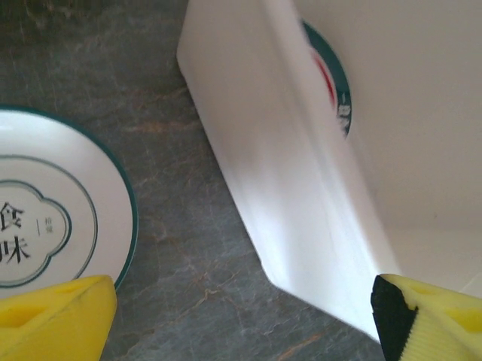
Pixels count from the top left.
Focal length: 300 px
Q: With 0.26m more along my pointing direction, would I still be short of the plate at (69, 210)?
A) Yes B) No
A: B
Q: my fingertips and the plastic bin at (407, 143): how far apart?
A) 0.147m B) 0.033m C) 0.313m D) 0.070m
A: C
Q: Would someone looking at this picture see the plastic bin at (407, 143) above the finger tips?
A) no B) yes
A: B
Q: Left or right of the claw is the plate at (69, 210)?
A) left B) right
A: A
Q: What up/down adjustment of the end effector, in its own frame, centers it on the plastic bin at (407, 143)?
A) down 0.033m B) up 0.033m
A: A
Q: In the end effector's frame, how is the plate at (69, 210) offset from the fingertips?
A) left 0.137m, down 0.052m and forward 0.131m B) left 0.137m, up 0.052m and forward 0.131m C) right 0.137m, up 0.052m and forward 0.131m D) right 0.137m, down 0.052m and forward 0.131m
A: A
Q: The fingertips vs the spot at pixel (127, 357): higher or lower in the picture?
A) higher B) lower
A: A
